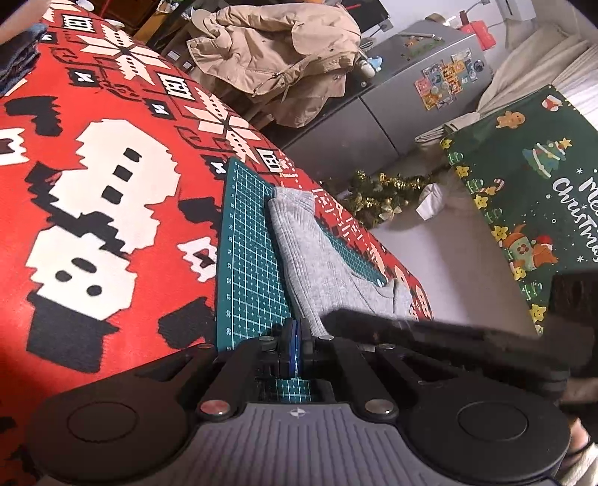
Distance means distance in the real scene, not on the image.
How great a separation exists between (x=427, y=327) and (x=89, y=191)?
17.3cm

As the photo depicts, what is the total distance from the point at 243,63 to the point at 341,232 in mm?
625

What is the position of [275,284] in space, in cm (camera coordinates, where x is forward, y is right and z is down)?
(18.7, -1.5, 1.6)

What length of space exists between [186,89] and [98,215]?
17.7cm

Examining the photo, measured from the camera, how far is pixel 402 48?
3.858ft

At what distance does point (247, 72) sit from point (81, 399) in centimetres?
83.3

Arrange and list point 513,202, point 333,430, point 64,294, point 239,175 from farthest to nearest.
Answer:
1. point 513,202
2. point 239,175
3. point 64,294
4. point 333,430

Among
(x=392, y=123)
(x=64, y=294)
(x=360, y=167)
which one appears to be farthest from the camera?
(x=360, y=167)

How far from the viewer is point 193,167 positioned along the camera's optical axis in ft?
0.568

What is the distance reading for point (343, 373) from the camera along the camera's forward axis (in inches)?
3.10

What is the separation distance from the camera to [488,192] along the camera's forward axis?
1018mm

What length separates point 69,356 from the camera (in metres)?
0.068

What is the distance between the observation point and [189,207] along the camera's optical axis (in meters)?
0.154

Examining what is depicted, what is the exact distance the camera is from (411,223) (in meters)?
1.440

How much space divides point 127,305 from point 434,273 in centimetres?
137.5

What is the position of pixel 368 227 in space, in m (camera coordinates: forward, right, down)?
(1.584, 0.414, -0.195)

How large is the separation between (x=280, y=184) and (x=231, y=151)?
69mm

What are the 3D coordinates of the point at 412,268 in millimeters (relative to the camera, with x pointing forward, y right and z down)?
(1353, 590, 38)

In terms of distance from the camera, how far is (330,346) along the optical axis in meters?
0.106

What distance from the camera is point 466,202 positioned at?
3.784 feet

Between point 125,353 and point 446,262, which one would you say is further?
point 446,262

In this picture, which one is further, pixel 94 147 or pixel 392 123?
pixel 392 123
